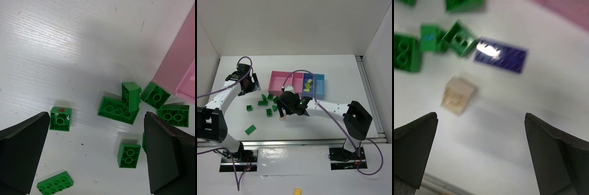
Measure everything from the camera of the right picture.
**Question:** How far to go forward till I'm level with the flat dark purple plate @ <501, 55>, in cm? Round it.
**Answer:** 9 cm

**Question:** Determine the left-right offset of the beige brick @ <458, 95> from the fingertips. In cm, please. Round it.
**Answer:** Left: 3 cm

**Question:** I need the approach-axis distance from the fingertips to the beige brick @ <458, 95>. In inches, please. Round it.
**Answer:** 2 in

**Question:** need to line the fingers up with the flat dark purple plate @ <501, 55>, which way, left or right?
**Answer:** Right

